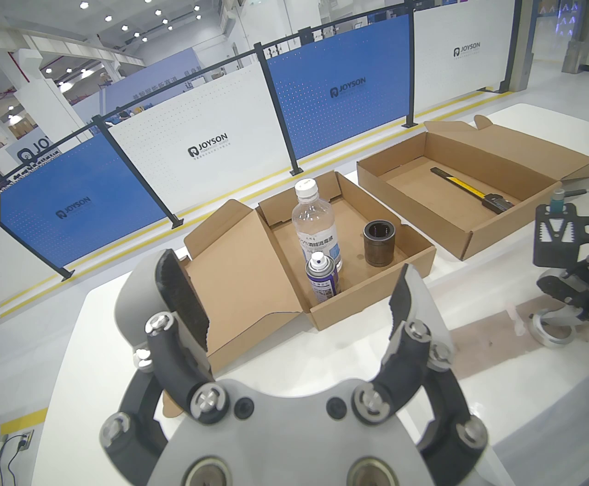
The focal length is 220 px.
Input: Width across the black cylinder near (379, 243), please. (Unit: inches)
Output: 1.9 inches
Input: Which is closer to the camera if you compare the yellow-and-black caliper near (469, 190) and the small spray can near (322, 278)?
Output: The small spray can
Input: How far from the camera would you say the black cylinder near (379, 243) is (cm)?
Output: 35.3 centimetres
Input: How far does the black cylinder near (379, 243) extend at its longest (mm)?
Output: 82 millimetres
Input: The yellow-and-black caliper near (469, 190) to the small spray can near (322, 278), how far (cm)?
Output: 40.3 centimetres
